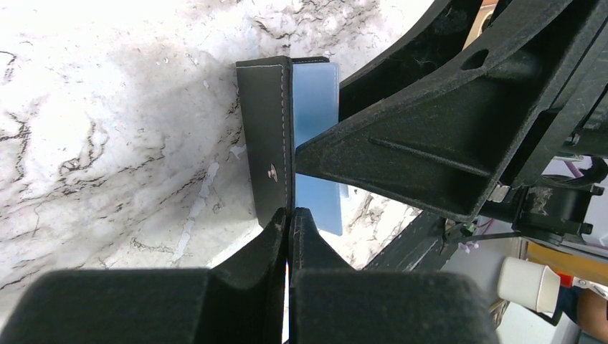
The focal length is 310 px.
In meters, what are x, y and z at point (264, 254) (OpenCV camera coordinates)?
(-0.012, 0.022, 0.088)

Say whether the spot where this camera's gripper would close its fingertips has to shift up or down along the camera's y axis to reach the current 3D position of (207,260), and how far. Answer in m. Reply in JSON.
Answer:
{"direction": "down", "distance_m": 0.036}

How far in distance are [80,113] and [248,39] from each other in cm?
9.8

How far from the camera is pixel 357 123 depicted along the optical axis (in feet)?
0.414

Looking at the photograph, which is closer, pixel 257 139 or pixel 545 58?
pixel 545 58

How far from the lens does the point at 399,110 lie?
12.2 cm

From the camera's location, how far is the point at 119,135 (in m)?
0.151

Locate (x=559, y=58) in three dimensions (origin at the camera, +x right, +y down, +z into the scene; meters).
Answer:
(0.081, -0.038, 0.098)

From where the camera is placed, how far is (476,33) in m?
0.153

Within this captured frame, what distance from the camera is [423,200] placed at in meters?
0.136

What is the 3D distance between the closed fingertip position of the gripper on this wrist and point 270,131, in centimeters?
4.1

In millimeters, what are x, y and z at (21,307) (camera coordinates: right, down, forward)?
(-29, 13, 31)

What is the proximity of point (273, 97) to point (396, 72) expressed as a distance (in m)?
0.069

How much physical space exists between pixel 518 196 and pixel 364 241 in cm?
25.9

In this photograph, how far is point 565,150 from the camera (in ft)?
0.454

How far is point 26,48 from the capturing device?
0.123 meters

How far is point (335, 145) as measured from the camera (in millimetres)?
132

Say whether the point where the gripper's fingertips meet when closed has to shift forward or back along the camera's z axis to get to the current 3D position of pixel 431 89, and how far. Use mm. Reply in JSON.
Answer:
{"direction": "back", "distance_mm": 35}

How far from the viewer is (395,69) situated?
162mm

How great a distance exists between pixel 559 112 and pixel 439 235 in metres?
0.361

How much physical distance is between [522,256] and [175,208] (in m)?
0.968

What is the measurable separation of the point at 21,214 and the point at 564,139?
22.6cm

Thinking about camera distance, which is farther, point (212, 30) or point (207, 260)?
point (207, 260)

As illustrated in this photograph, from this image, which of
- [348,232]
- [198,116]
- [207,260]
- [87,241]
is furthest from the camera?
[348,232]

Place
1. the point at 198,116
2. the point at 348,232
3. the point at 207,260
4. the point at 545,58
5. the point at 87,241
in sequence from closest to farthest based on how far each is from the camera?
1. the point at 545,58
2. the point at 87,241
3. the point at 198,116
4. the point at 207,260
5. the point at 348,232

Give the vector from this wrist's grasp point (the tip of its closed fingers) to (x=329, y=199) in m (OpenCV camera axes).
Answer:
(0.019, -0.006, 0.017)

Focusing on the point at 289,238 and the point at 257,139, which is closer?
the point at 289,238
